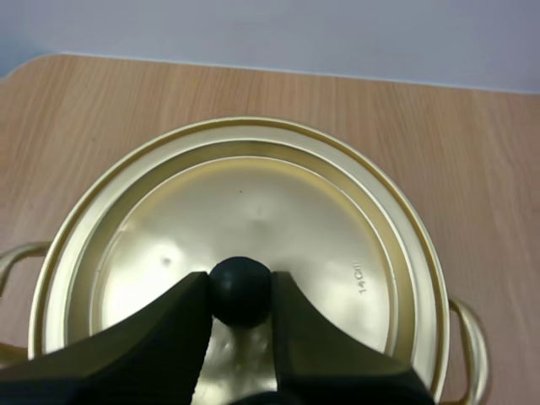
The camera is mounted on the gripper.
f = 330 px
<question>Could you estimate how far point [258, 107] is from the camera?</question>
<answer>About 28.1 centimeters</answer>
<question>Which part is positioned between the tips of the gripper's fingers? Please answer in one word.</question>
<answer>Knob</answer>
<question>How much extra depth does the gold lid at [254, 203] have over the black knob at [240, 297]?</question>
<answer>About 3.4 centimeters</answer>
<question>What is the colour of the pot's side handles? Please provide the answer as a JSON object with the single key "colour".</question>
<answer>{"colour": "gold"}</answer>
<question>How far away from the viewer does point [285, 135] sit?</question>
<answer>About 15.0 centimeters</answer>
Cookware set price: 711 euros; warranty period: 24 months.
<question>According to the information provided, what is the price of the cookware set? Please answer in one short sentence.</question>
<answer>The price of the cookware set is 711 euros.</answer>
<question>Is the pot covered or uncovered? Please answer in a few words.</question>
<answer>Covered with a lid</answer>
